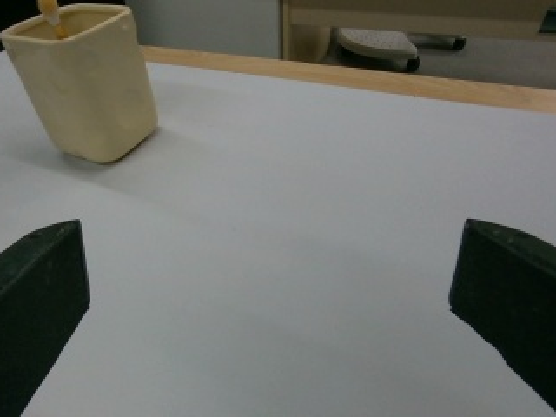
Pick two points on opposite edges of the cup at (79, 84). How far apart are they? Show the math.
Real span ≈ 9.9 cm
Endpoints: (33, 107), (141, 55)
Span in pixels = √((141 - 33)² + (107 - 55)²) = 120 px
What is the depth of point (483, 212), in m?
0.248
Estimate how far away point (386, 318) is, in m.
0.200
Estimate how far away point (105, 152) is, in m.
0.316
